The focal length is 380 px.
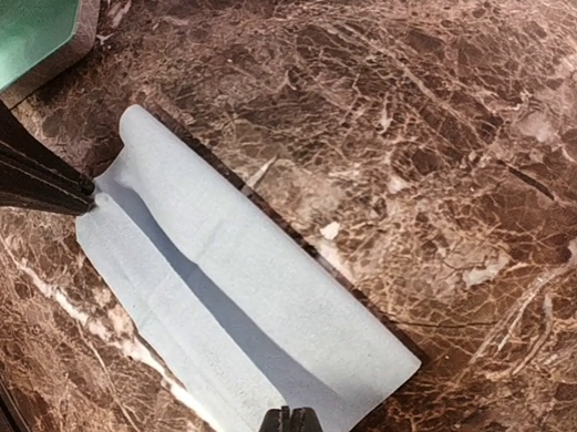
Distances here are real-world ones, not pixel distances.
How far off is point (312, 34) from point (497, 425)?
146mm

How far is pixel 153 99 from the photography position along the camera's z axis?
0.147m

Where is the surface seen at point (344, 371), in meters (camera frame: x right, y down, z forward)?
(0.017, 0.047, 0.107)

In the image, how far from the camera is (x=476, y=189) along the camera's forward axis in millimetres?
105

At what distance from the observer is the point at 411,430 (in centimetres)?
9.9

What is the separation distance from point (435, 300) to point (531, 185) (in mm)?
46

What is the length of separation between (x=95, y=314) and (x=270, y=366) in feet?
0.256

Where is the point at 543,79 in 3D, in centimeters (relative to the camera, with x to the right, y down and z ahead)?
(8.5, -4.7, 10.3)

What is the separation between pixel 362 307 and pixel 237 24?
11.7cm

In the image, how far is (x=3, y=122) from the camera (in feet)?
0.324

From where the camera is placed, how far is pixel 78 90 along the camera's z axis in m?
0.164

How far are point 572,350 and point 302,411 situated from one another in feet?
0.272

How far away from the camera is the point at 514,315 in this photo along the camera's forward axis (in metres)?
0.096

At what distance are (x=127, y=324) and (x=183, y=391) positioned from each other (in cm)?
3.4

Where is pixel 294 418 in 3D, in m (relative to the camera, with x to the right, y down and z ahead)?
(0.001, 0.050, 0.084)

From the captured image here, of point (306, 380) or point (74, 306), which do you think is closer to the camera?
point (306, 380)

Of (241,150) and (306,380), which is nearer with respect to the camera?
(306,380)

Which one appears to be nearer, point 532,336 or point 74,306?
point 532,336

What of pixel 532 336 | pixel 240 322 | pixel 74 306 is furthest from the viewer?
pixel 74 306

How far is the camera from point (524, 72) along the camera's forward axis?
105 mm

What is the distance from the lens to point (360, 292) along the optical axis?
110 mm

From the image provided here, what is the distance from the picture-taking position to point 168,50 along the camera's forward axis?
5.87 inches

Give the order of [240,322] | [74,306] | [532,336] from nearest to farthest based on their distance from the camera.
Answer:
[532,336] → [240,322] → [74,306]
